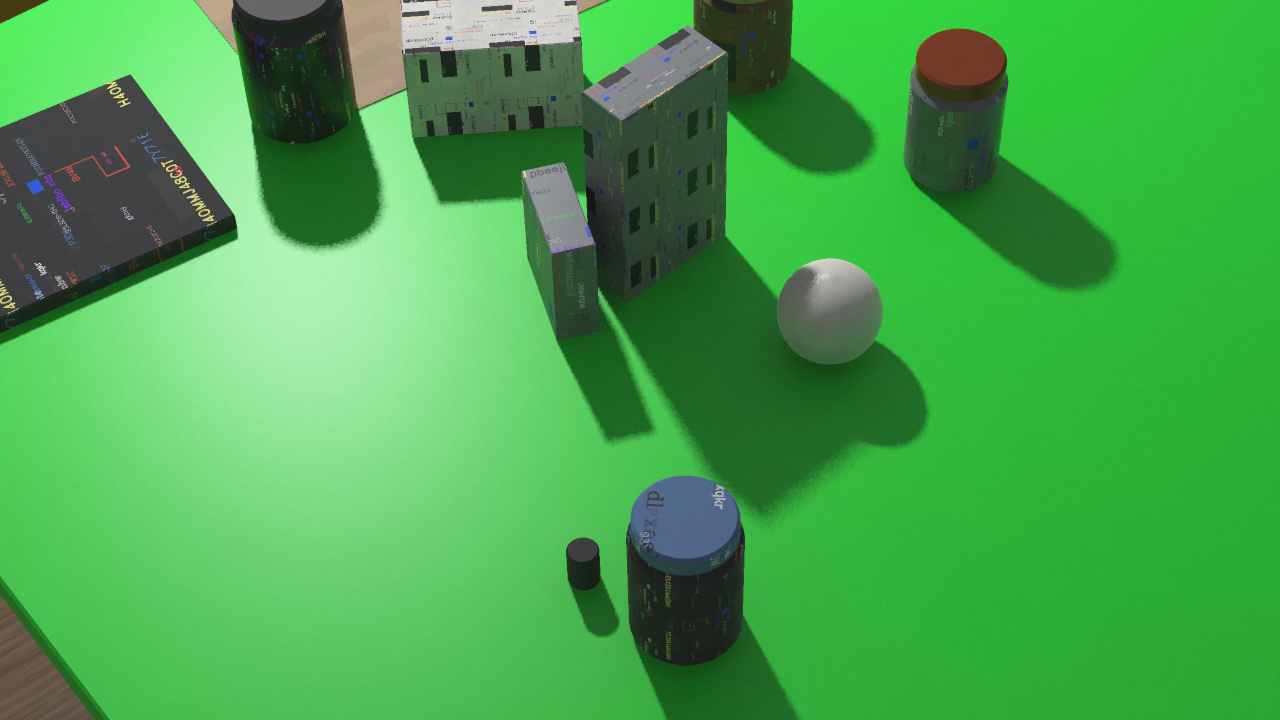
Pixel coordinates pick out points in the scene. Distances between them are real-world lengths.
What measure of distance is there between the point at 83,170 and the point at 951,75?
1.925 feet

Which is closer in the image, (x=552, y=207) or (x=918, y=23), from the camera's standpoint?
(x=552, y=207)

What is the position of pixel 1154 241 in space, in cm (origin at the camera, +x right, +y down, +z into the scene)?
(34.0, -7.8, 161.2)

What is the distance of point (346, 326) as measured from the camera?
1574mm

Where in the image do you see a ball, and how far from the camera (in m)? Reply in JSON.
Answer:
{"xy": [829, 311], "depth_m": 1.498}

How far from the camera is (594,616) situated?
1.423 metres

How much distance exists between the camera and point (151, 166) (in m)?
1.654

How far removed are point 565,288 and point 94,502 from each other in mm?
317

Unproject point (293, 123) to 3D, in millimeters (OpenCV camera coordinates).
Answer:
(-236, -161, 1661)

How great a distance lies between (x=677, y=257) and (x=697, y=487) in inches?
10.93

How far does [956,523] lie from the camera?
146.3 centimetres

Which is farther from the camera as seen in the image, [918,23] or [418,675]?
[918,23]

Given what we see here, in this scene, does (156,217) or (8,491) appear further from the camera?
(156,217)

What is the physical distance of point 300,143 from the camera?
65.94 inches

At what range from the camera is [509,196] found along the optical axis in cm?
164.8

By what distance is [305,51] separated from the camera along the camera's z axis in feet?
5.298

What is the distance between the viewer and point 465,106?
5.468ft

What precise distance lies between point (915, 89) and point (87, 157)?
56.2 centimetres
